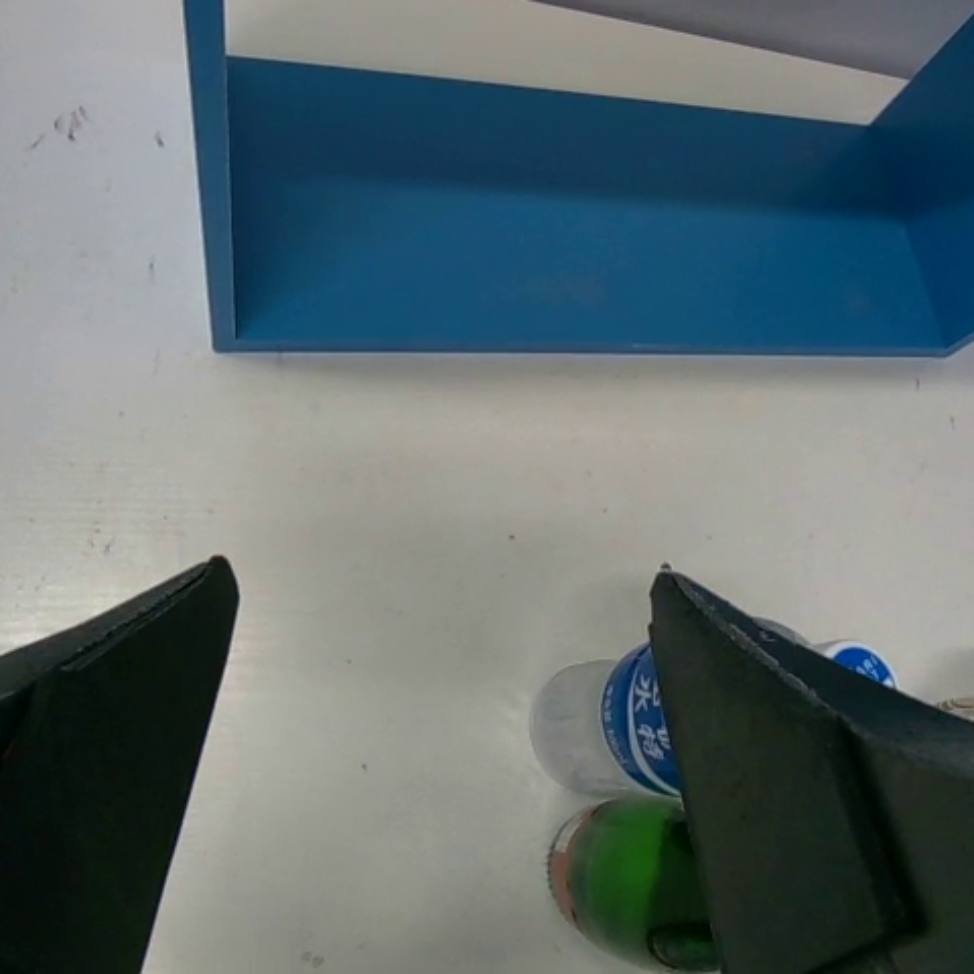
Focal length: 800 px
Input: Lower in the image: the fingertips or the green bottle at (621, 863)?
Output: the green bottle at (621, 863)
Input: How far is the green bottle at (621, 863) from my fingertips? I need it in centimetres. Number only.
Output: 22.3
